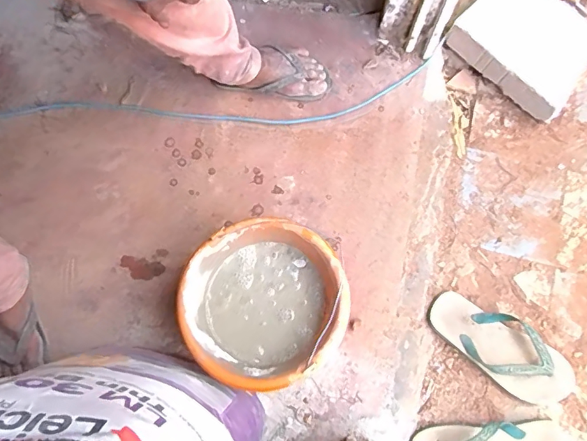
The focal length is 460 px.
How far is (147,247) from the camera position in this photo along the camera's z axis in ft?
2.956

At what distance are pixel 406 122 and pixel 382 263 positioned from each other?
0.304 meters

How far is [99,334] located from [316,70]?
679 mm

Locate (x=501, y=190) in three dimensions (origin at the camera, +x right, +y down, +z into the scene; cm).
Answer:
(42.7, -6.2, 93.4)

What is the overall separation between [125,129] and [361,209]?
0.528 metres

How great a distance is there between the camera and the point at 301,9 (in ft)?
3.348

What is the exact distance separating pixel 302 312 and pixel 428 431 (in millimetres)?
332

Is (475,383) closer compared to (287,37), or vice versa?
(475,383)

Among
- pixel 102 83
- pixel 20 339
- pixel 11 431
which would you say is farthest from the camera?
pixel 102 83

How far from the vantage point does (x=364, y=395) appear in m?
0.820

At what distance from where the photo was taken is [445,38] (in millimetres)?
988

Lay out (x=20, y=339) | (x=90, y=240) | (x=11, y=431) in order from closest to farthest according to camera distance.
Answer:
1. (x=11, y=431)
2. (x=20, y=339)
3. (x=90, y=240)

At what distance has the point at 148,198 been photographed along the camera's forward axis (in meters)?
0.935

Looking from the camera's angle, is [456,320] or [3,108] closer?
[456,320]

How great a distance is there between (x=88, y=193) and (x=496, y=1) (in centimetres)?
94.4

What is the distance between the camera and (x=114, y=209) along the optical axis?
93.1 centimetres

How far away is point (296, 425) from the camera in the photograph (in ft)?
2.670

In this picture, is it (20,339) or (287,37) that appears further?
(287,37)

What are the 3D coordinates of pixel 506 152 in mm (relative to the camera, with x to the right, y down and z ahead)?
(450, -144, 958)

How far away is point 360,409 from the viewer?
0.816 m

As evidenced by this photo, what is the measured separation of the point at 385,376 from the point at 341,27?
739 mm

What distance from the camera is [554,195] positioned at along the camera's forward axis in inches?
36.91

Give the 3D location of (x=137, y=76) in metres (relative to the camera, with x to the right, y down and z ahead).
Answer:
(-0.348, -0.322, 1.017)
